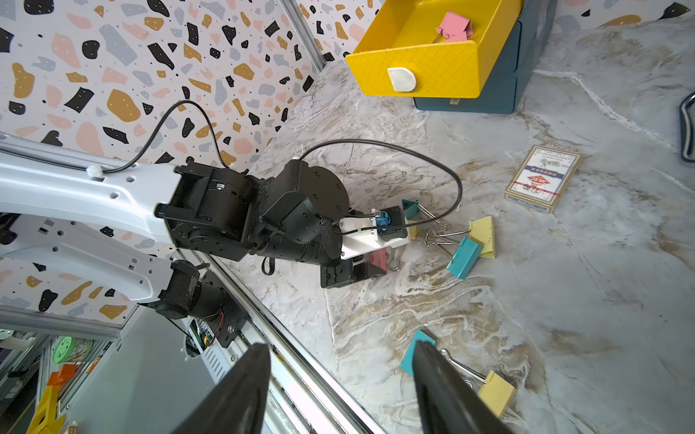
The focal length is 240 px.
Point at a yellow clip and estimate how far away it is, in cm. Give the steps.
Pixel: (481, 228)
Edges: (480, 218), (483, 257)
Span in pixels = √((483 − 480)² + (257 − 218)²) = 39 px
Actual span ≈ 5.3 cm
Depth = focal length × actual span / span in pixels = 240 × 5.3 / 39 = 32.6 cm
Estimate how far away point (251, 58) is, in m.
0.748
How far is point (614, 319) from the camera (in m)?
0.256
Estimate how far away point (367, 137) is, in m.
0.578
